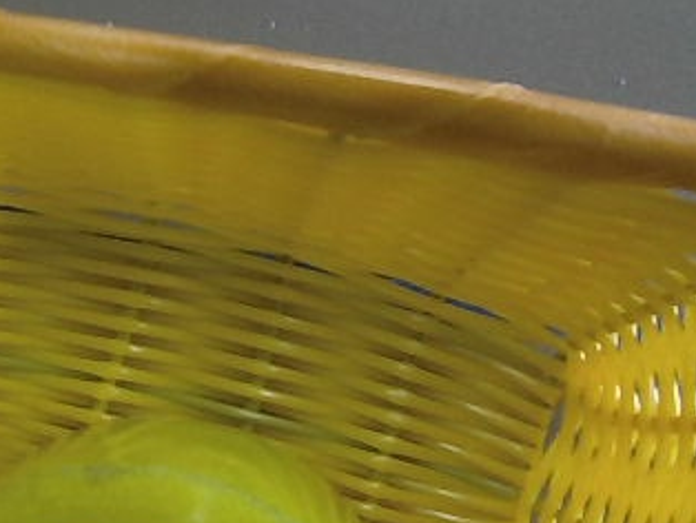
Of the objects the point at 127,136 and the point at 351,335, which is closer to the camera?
the point at 127,136

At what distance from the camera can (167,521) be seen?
0.175m

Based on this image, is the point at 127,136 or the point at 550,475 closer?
the point at 127,136

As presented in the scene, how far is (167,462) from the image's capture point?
181 mm

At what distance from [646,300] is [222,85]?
9.2 cm

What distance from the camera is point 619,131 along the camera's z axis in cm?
17.0

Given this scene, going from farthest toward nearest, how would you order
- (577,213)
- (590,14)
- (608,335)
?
1. (590,14)
2. (608,335)
3. (577,213)

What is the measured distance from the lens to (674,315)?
200mm

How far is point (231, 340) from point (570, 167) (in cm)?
8.7

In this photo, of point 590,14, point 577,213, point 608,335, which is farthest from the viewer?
point 590,14

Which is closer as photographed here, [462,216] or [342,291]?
[462,216]

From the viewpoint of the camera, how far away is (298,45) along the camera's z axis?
0.238m

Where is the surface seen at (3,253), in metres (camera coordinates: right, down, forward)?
(-0.078, -0.002, 0.226)

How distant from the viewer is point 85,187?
0.216 meters

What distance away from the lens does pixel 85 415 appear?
22.3 cm

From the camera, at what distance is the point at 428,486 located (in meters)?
0.226

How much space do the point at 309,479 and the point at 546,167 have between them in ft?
0.271

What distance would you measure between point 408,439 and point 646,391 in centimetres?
5.1

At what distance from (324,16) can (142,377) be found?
0.092 metres

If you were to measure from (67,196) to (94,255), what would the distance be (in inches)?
0.62

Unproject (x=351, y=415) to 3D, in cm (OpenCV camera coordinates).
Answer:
(0.1, 3.4, 22.6)

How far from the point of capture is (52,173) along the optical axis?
0.697ft

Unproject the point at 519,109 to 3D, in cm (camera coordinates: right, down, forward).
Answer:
(2.7, -2.4, 16.9)
